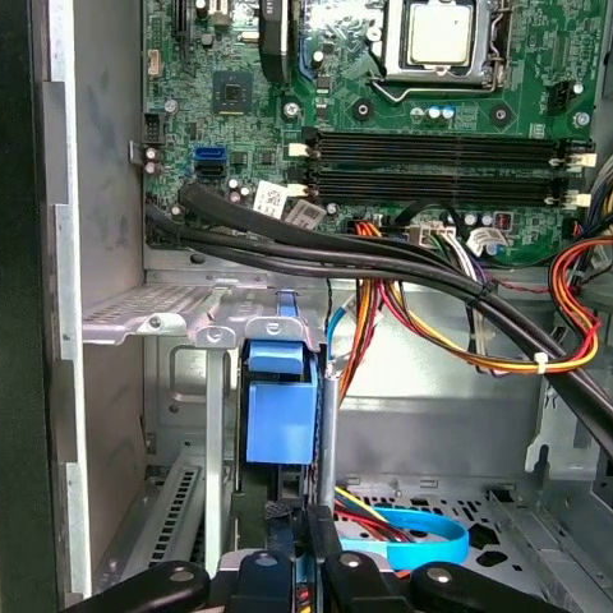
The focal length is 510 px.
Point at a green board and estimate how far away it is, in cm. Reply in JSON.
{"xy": [554, 35], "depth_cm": 26.7}
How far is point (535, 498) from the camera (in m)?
0.319
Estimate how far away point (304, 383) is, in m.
0.159
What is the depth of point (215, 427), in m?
0.164
